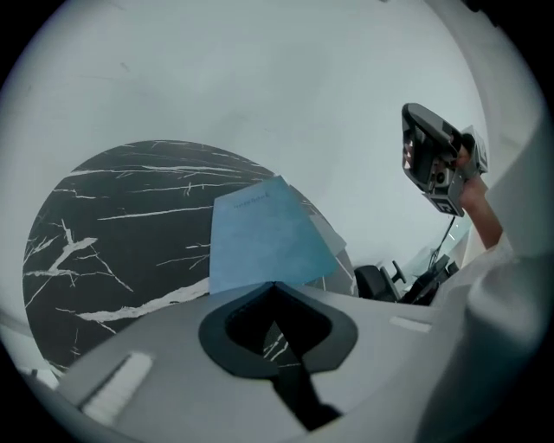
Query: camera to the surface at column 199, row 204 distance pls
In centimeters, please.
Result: 24.1 cm
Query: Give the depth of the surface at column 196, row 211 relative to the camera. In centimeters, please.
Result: 22.4 cm
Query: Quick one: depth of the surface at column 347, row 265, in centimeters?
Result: 34.8 cm
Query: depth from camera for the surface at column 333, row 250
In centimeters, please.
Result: 33.7 cm
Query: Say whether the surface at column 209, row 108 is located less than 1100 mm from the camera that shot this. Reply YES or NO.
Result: YES
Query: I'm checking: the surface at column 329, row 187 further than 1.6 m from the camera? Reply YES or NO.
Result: NO
